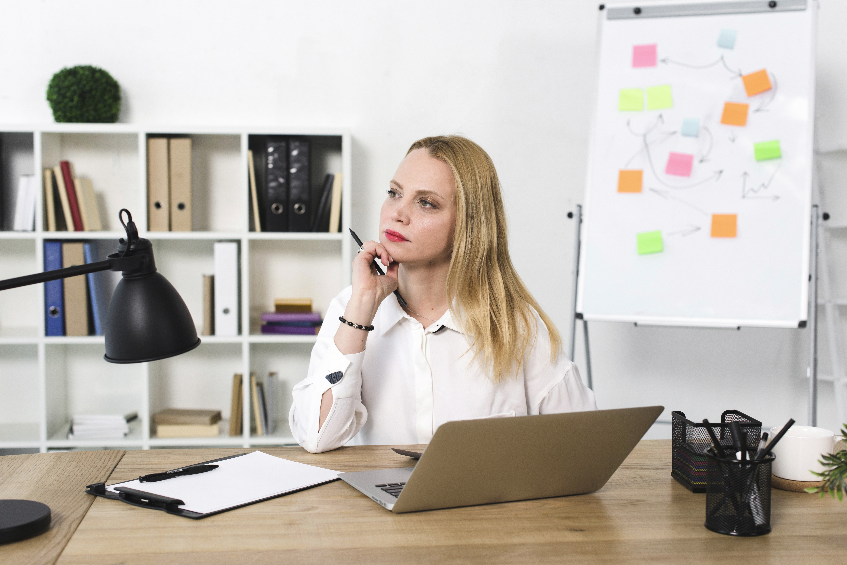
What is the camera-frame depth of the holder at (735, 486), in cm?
154.5
